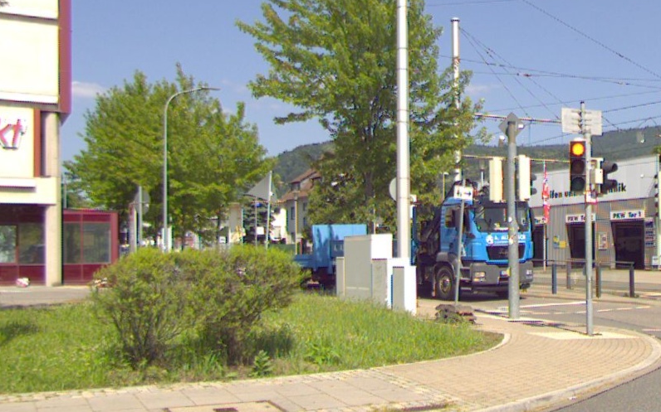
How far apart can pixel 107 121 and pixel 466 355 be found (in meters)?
44.9

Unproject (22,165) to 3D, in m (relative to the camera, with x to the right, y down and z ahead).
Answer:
(-12.84, -1.61, 36.82)

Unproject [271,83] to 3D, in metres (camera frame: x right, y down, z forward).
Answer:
(-1.57, -3.30, 23.53)

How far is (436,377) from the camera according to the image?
8.10 m

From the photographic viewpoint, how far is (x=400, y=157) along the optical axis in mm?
20220

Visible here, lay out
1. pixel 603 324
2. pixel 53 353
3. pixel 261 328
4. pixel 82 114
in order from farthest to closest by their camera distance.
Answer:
1. pixel 82 114
2. pixel 603 324
3. pixel 261 328
4. pixel 53 353

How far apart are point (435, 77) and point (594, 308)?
9019 millimetres

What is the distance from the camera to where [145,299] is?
856 centimetres

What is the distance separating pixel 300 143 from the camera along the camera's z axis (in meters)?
26.7

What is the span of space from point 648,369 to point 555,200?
157 ft

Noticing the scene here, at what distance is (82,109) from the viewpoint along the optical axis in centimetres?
6325

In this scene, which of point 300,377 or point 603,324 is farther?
point 603,324

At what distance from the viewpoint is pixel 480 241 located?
23350 millimetres

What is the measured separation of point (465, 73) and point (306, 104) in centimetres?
477

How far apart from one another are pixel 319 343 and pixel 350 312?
2267mm

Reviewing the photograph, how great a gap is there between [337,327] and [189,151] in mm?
28888

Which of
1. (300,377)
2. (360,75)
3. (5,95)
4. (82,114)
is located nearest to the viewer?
(300,377)

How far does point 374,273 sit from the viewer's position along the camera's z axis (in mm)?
17012

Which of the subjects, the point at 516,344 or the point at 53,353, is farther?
the point at 516,344

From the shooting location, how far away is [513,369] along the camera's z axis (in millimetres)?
8555

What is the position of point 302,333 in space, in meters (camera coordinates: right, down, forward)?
(-0.33, 1.52, 10.18)

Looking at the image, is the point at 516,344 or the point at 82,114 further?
the point at 82,114

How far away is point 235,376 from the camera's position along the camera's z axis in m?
8.13
